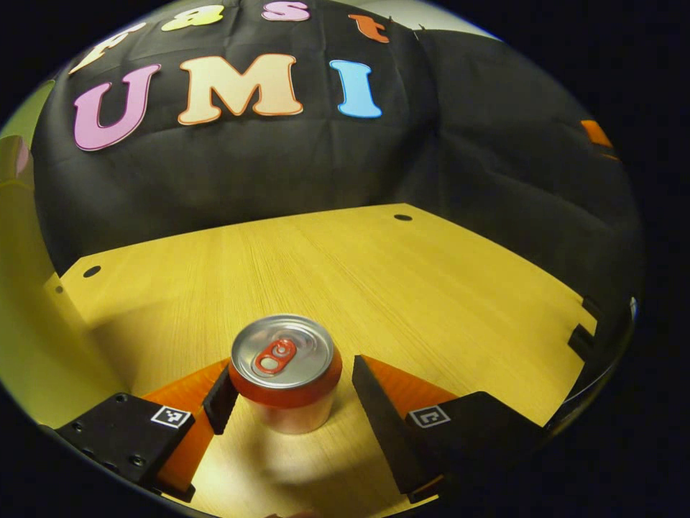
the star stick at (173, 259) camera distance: no star stick visible
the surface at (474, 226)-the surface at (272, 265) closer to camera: the surface at (272, 265)
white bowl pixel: white bowl not visible
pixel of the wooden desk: (387, 280)
